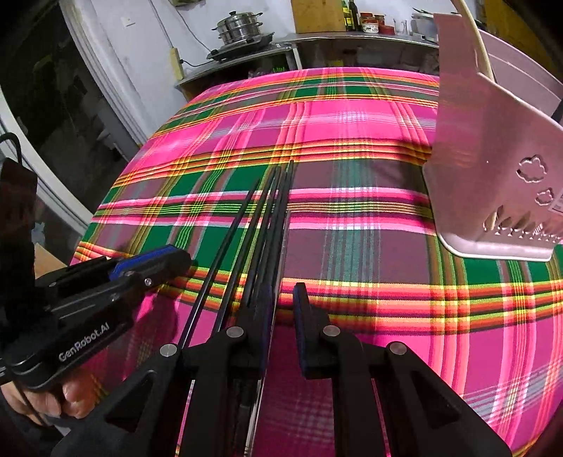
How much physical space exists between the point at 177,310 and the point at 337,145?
205 millimetres

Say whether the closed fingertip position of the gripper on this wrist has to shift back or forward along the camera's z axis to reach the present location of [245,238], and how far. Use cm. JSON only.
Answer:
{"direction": "forward", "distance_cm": 3.4}

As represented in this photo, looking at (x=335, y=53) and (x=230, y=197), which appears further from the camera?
(x=335, y=53)

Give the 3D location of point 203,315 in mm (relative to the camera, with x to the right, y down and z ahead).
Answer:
(-54, 56, 138)

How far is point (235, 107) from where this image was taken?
321mm

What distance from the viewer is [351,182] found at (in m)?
0.17

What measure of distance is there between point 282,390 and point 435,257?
0.12 metres

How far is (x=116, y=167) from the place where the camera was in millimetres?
2182

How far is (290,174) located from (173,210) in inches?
4.98

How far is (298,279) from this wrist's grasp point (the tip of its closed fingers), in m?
0.01

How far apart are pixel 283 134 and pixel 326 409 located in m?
0.25

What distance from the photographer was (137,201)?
0.793 ft

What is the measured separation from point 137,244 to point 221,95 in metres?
0.39

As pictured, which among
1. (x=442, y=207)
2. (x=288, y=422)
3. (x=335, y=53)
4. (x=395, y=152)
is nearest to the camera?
(x=288, y=422)

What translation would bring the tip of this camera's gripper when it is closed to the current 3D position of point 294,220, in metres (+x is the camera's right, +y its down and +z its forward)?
(0.009, -0.049, 0.030)

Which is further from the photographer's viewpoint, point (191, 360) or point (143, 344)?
point (143, 344)

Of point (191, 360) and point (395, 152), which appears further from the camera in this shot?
point (395, 152)

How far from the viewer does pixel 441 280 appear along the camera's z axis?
0.348ft

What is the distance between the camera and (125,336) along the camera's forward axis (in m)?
0.14

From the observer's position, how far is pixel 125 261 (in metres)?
0.12

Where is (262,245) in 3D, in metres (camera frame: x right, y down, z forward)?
(-0.013, 0.006, 0.156)

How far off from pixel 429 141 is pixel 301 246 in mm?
177

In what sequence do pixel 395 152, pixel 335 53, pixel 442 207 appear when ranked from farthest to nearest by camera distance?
pixel 335 53 → pixel 395 152 → pixel 442 207

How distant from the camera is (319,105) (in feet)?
0.82

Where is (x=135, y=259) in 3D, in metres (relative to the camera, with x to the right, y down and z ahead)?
(-0.099, 0.016, 0.124)

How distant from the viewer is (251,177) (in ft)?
0.66

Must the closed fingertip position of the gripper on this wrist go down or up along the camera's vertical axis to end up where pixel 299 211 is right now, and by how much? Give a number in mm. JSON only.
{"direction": "up", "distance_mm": 56}
